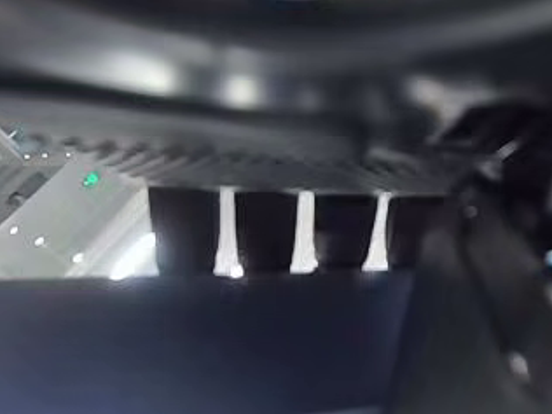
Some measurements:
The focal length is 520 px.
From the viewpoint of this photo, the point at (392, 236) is 11 centimetres away.
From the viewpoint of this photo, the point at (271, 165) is 7 centimetres away.
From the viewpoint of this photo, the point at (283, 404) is 7 centimetres away.
